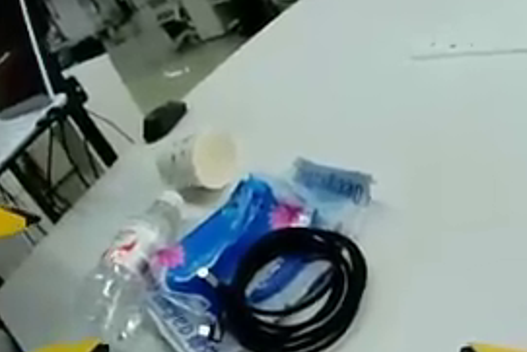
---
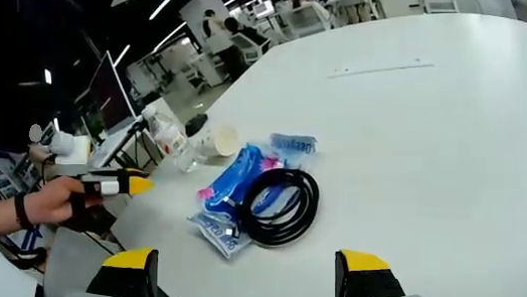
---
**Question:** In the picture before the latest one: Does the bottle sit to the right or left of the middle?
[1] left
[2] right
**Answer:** 1

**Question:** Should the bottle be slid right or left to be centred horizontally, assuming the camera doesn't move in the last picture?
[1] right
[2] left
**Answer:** 1

